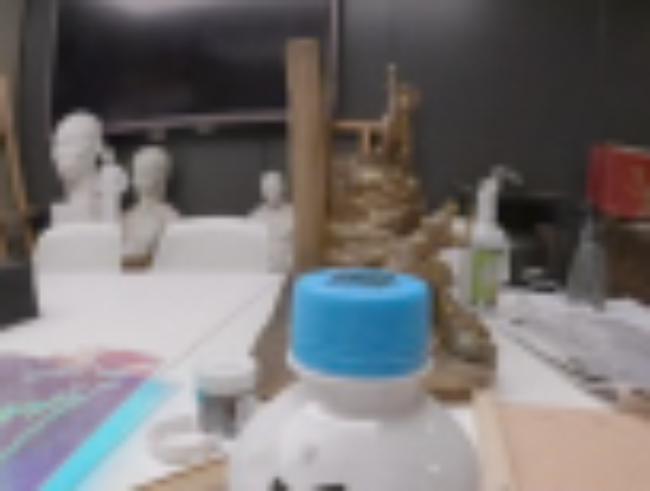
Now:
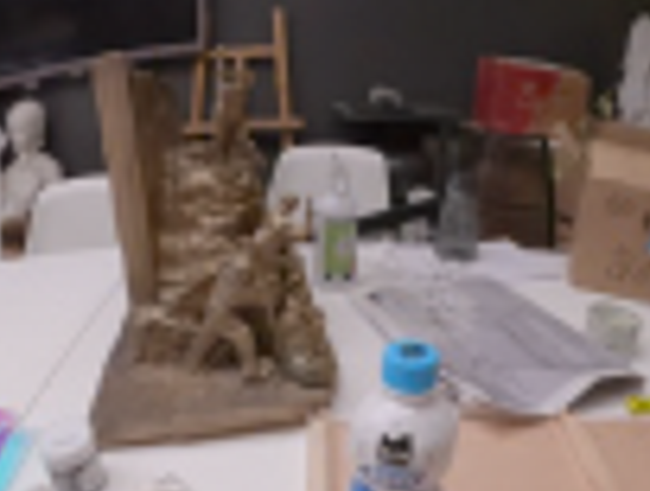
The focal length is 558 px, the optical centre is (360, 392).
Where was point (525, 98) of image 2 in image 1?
[635, 185]
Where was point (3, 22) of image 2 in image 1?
[132, 67]
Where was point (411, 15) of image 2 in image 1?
[526, 102]
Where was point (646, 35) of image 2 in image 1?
out of view
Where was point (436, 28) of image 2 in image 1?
[550, 116]
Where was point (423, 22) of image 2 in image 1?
[538, 109]
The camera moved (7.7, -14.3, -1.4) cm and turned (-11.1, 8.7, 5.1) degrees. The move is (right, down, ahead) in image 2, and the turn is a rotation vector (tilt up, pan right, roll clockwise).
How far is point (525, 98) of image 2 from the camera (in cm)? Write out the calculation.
Same point in image 1: (635, 185)
Lens distortion: too large to triangulate
Depth by eye ≈ 188.9 cm
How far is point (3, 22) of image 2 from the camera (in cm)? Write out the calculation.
Same point in image 1: (132, 67)
Lens distortion: too large to triangulate
Depth by eye ≈ 167.6 cm
